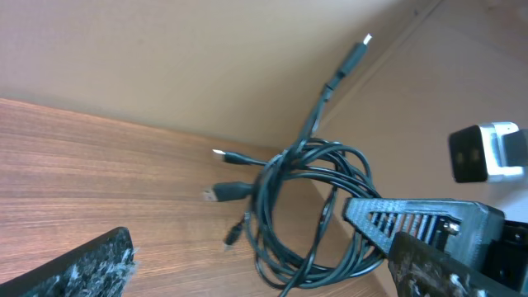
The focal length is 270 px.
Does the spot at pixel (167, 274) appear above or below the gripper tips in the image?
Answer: below
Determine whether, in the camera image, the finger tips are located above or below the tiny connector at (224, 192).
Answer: below
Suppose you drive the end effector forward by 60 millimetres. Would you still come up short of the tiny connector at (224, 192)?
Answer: yes
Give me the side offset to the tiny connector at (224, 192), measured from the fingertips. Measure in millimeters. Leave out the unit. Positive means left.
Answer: +32
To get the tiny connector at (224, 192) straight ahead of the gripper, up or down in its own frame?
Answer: down
